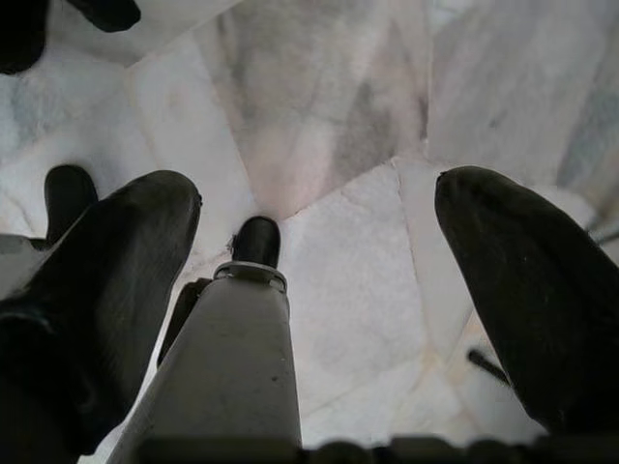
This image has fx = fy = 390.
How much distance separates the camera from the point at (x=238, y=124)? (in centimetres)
59.3
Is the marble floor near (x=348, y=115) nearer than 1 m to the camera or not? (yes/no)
Yes
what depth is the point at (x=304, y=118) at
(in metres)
0.601
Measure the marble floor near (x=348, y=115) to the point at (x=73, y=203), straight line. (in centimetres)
42.2
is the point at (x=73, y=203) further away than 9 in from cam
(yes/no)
Yes
